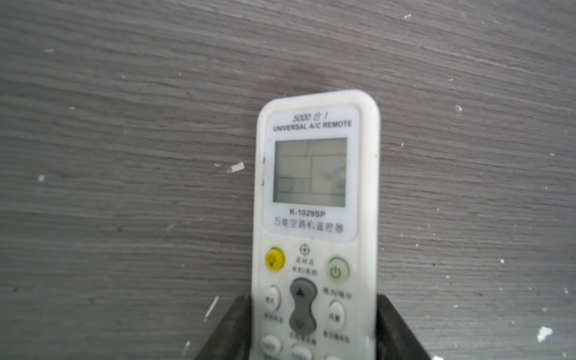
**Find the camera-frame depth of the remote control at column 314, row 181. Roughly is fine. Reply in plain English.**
The distance from the camera to the remote control at column 314, row 181 is 0.08 metres.

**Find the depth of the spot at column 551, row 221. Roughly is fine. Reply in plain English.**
The distance from the camera to the spot at column 551, row 221 is 0.12 metres.

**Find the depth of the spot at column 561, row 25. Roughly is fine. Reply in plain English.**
The distance from the camera to the spot at column 561, row 25 is 0.13 metres.

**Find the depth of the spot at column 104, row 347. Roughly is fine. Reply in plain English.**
The distance from the camera to the spot at column 104, row 347 is 0.10 metres.

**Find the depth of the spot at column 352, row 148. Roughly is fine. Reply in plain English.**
The distance from the camera to the spot at column 352, row 148 is 0.08 metres.

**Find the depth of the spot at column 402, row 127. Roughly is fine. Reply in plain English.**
The distance from the camera to the spot at column 402, row 127 is 0.11 metres.

